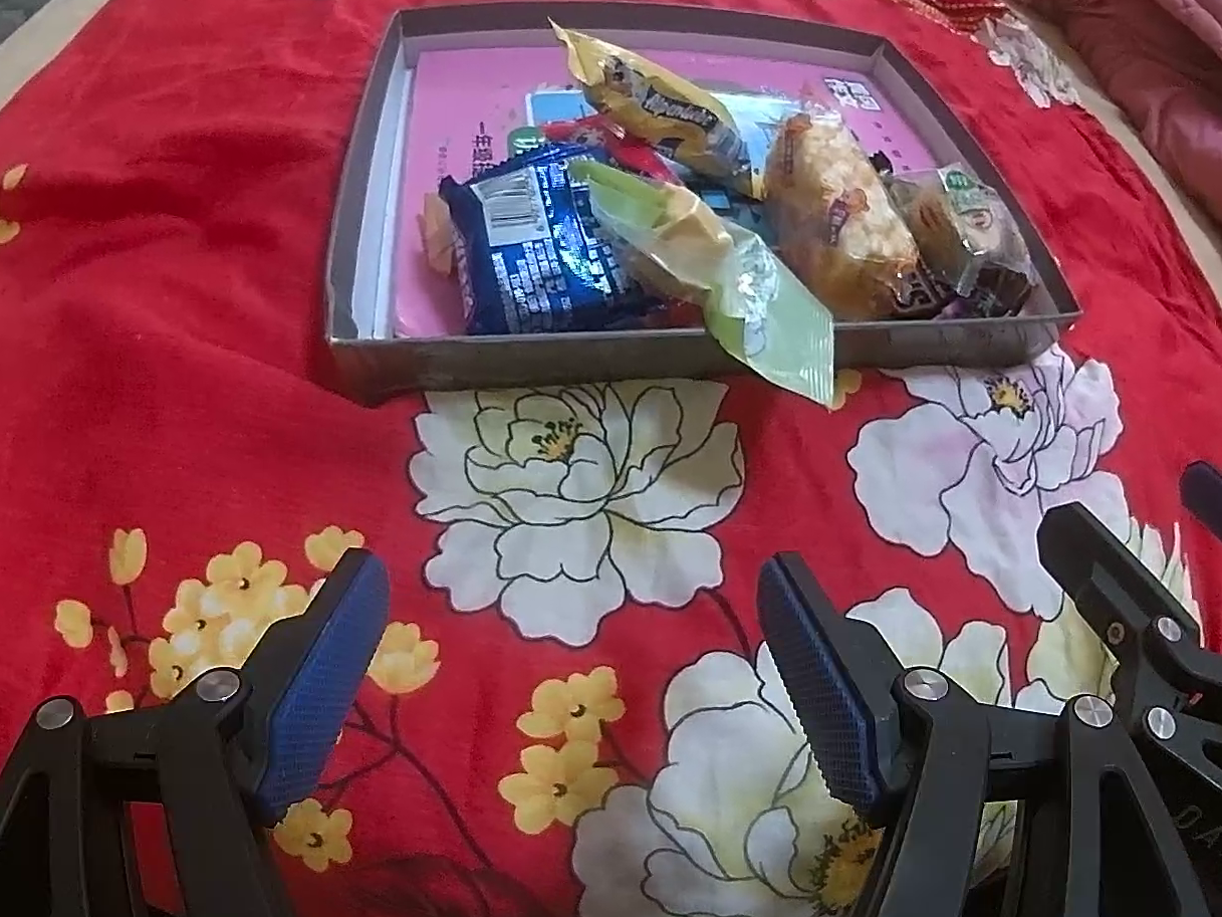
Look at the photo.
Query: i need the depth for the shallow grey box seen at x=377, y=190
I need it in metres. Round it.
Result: 0.23
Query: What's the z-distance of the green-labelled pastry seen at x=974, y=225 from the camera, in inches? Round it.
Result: 7
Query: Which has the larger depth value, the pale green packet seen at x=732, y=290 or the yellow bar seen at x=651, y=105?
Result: yellow bar
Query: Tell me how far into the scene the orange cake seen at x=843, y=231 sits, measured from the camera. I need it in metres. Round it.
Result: 0.19
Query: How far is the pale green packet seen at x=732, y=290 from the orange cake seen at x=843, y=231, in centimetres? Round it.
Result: 5
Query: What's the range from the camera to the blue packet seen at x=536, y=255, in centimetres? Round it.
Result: 19
